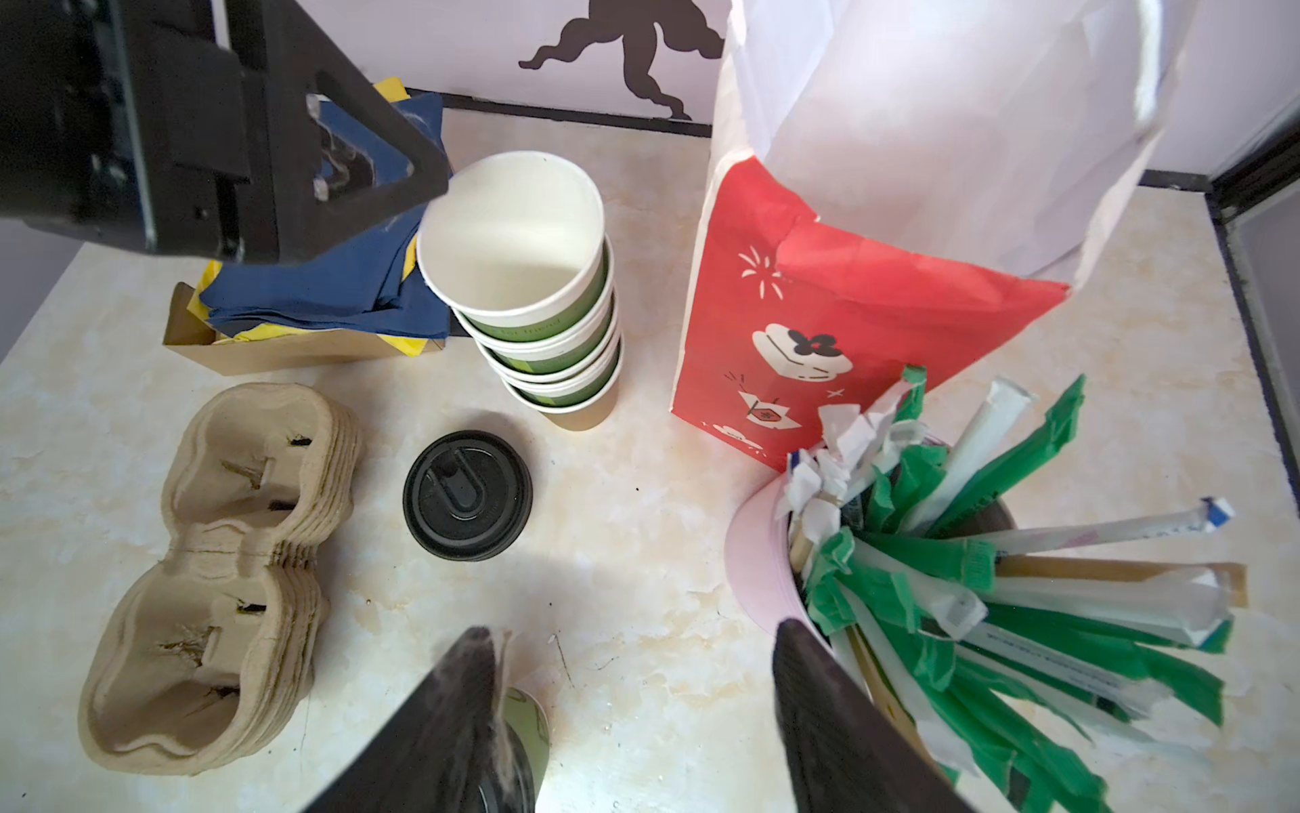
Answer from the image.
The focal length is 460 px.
> Verify: width of the black lid located at (467, 498) > 0.055 meters? Answer yes or no.
Yes.
> Roughly how far is the black lid located at (467, 498) from the tan pulp cup carrier located at (200, 670) in the actual scene? Report lengths in metres.
0.196 meters or so.
